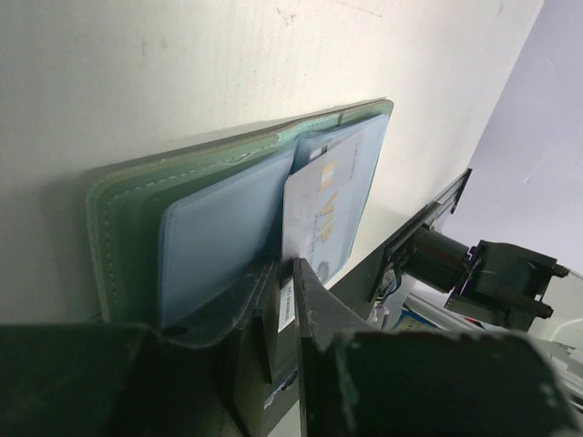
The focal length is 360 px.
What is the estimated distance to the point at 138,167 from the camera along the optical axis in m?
0.08

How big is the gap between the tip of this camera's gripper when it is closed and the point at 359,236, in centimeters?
11.8

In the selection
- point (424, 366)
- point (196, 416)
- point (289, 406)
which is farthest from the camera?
point (289, 406)

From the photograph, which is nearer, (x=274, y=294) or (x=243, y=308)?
(x=243, y=308)

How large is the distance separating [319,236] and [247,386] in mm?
89

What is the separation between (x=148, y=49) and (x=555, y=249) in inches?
28.87

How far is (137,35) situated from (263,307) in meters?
0.07

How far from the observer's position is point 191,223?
3.52 inches

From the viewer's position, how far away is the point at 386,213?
29.3 cm

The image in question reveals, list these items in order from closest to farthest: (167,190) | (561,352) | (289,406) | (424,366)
(424,366) < (167,190) < (289,406) < (561,352)

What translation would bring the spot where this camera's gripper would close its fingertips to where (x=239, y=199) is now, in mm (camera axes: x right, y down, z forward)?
(-12, -23, -46)

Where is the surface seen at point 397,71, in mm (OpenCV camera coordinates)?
(51, -75, 177)

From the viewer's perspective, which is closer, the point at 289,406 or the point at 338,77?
the point at 338,77

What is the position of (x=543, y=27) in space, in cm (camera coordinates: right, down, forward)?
(36.9, -28.9, 52.5)

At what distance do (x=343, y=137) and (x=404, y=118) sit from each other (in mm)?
98

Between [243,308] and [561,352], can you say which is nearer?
[243,308]

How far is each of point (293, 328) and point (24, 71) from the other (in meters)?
0.20

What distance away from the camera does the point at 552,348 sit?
337 mm

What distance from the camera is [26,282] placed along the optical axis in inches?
2.79

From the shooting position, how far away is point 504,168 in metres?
0.62

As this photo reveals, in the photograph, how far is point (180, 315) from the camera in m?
0.10

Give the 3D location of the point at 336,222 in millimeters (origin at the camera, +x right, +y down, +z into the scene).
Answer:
(20, 0, 173)

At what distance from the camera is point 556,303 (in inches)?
13.06

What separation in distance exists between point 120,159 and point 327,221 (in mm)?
101

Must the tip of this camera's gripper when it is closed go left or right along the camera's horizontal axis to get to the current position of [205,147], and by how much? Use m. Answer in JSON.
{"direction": "left", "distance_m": 0.019}

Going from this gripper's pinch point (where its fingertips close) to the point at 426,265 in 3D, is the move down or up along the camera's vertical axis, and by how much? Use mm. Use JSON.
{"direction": "down", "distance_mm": 33}

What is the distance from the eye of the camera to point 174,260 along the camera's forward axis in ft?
0.29
